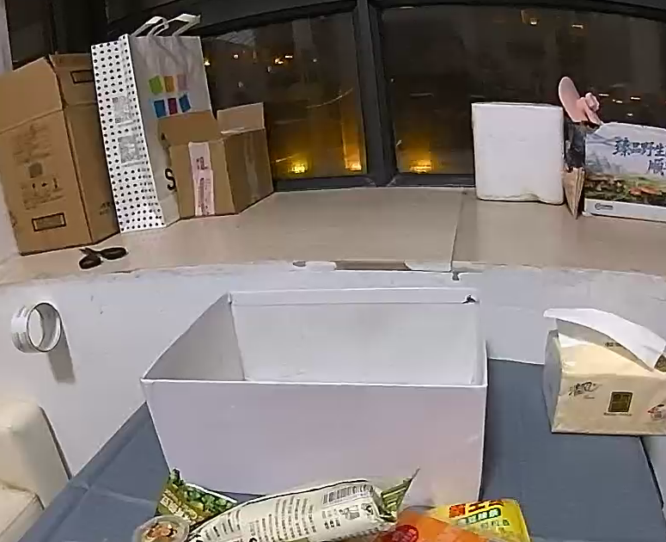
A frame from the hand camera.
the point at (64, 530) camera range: 400 millimetres
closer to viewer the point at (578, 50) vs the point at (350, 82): the point at (578, 50)
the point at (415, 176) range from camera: 1138 millimetres
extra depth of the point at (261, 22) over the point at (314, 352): 507 millimetres
